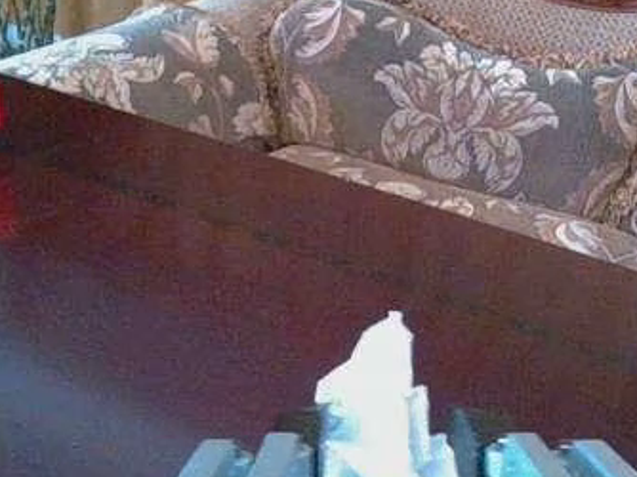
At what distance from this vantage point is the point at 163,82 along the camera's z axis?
1185mm

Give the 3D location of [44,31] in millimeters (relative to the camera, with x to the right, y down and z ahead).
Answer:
(-685, -520, 1919)

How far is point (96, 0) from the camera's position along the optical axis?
2.570 m

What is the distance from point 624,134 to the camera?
4.035 feet

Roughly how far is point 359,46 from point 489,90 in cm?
23.8

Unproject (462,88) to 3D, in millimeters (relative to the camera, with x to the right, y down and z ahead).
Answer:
(250, -258, 1284)

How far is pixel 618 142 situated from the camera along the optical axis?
48.44 inches

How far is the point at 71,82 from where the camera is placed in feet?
3.488

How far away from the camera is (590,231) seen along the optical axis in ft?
3.869

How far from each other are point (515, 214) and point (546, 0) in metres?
0.471

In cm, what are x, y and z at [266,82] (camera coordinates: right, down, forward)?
(-9.4, -28.4, 138.0)

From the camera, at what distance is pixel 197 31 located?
1.318 metres

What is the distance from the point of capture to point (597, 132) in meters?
1.231

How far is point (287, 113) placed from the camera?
1.382m
